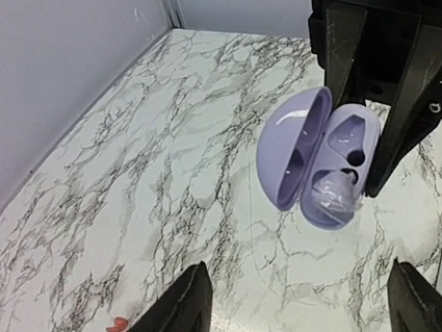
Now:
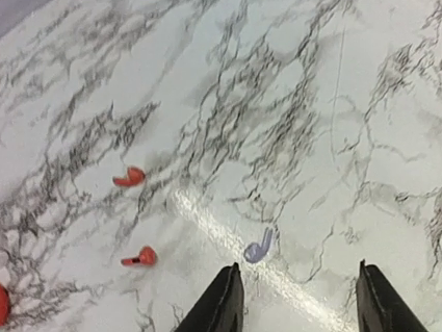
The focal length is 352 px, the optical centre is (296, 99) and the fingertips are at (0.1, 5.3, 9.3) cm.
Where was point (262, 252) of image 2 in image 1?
out of view
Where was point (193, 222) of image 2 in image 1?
out of view
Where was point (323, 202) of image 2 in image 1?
[258, 310]
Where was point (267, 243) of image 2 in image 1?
out of view
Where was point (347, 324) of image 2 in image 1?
out of view
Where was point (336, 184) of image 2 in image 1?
[265, 294]
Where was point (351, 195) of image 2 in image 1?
[278, 298]
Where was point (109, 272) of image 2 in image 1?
out of view
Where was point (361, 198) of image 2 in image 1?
[286, 299]
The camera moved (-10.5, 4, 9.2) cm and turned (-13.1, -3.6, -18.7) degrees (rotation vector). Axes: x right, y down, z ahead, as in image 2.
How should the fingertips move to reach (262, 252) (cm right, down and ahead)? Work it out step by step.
In image 1: out of view, so can't triangulate
Estimated depth ≈ 27.6 cm
Right of the camera ≈ -2.9 cm
Down from the camera ≈ 12.8 cm
Offset = (right, down, depth) - fingertips = (-2.9, 12.8, 27.6) - (0.1, 5.3, 9.3) = (-3.0, 7.5, 18.3) cm
Between the fingers? no
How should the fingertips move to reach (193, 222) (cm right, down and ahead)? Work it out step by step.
In image 1: out of view, so can't triangulate
Estimated depth ≈ 28.7 cm
Right of the camera ≈ -9.0 cm
Down from the camera ≈ 10.7 cm
Offset = (right, down, depth) - fingertips = (-9.0, 10.7, 28.7) - (0.1, 5.3, 9.3) = (-9.1, 5.4, 19.4) cm
Between the fingers? no
